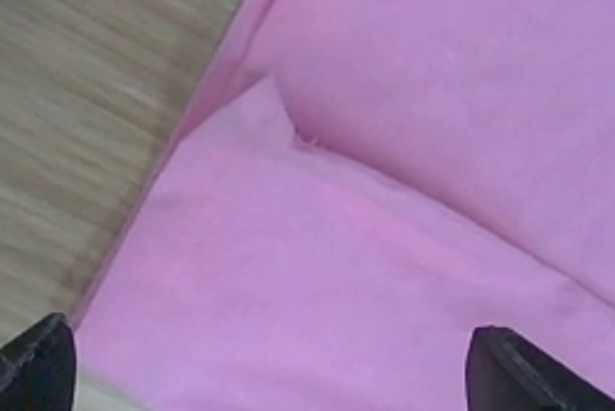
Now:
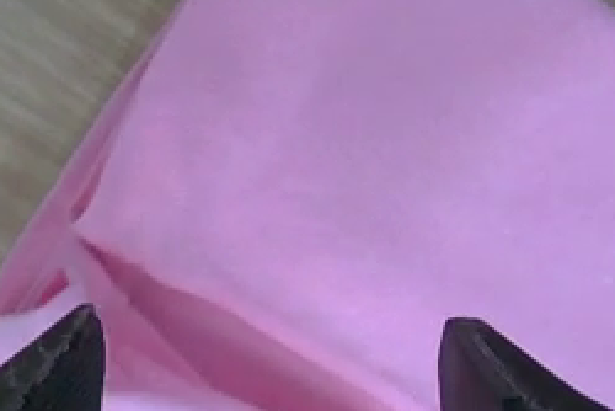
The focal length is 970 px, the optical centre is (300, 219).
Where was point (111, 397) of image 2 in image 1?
[252, 223]
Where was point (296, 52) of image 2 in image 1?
out of view
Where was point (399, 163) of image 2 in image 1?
[444, 17]
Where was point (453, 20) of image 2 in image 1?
out of view
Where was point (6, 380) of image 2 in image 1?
on the gripper
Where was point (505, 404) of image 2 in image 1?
on the gripper
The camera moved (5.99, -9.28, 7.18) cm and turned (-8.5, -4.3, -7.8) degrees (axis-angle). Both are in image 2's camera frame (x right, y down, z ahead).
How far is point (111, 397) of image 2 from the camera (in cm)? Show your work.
Same point in image 1: (252, 223)
Lens distortion: small
Corrected for the turn = (252, 223) rotated by (8.5, 4.3, 7.8) degrees = (334, 77)
Disparity in y = 77 - 397 = -320 px
Pixels from centre = 77 - 219 = -142 px
Depth = (focal length · move down - pixels from centre · move ahead) / disparity = (970 · (-9.28) - (-142) · 7.18) / (-320) = (-9001.6 - (-1019.56)) / (-320) = -7982.04 / (-320) = 24.9 cm
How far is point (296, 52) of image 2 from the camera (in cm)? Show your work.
Same point in image 1: out of view, so can't triangulate
Estimated depth ≈ 22.6 cm
